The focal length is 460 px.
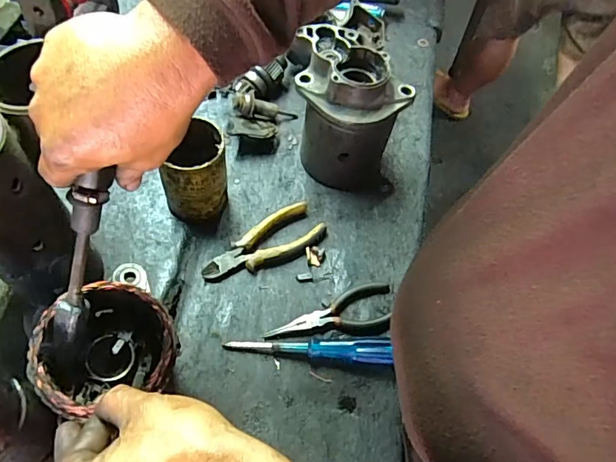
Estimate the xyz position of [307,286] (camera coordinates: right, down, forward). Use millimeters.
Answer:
(-1, 68, 560)

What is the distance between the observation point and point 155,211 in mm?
578

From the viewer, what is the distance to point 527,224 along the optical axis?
255 mm

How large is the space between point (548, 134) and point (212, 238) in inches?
16.11

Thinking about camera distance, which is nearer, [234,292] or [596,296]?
[596,296]

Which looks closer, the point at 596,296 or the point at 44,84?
the point at 596,296

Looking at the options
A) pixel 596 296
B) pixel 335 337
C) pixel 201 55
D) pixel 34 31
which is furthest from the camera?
pixel 34 31

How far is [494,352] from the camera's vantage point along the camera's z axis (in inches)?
10.30

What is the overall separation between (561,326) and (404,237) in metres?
0.361

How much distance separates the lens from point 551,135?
0.258 m

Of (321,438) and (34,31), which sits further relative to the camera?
(34,31)

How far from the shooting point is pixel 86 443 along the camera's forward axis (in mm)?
299

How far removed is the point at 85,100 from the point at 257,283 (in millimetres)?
332

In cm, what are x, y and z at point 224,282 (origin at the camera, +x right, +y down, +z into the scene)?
(-9.9, 6.1, 54.6)

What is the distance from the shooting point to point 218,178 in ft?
1.727

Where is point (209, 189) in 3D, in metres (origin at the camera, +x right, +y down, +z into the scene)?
(-0.112, -0.048, 0.526)

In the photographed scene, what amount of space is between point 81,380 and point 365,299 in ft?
1.029

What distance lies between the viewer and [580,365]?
0.750ft

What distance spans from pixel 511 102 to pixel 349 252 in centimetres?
167.7

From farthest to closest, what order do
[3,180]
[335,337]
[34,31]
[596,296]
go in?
1. [34,31]
2. [335,337]
3. [3,180]
4. [596,296]

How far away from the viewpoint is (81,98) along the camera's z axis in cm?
25.8

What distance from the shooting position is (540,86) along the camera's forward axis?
2.055m

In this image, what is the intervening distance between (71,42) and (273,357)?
0.364 m
